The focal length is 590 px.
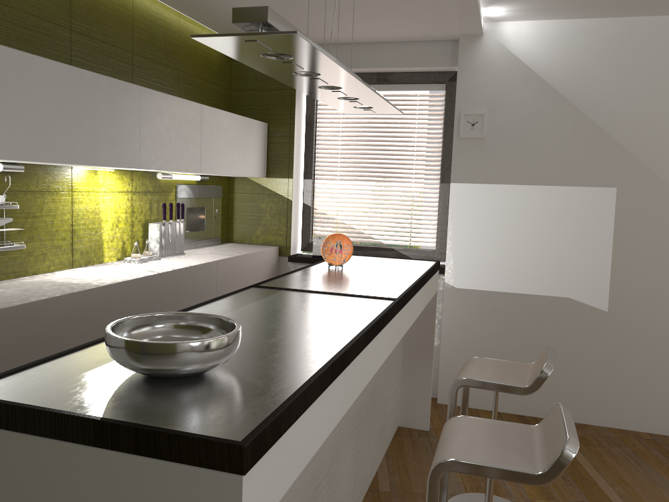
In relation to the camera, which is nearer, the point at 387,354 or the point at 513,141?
the point at 387,354

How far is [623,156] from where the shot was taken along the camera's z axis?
12.9 ft

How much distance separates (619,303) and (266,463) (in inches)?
140

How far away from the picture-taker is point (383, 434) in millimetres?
3436

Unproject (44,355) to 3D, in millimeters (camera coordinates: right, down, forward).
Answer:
(-1172, 425, 2387)

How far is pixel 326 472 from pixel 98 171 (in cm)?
210

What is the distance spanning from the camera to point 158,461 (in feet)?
3.47

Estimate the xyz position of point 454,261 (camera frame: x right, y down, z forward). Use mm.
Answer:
(871, 80, 4295)

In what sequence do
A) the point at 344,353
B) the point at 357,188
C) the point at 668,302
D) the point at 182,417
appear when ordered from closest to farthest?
the point at 182,417
the point at 344,353
the point at 668,302
the point at 357,188

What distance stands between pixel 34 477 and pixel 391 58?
3891 mm

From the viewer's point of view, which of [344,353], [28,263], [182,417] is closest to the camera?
[182,417]

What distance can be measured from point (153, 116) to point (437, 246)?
7.73 ft

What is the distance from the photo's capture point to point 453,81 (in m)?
4.44

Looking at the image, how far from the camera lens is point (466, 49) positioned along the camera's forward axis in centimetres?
414

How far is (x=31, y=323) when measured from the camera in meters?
2.31

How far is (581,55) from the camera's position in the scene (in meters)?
3.94

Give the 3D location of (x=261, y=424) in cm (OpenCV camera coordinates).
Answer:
(-13, 32, 109)

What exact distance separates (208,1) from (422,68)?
1.65m

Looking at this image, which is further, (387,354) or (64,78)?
(64,78)

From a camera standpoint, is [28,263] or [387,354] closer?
[387,354]

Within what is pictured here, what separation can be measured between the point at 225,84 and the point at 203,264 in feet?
5.82

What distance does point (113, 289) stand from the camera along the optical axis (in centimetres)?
278

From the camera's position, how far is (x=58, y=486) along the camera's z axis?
1127mm
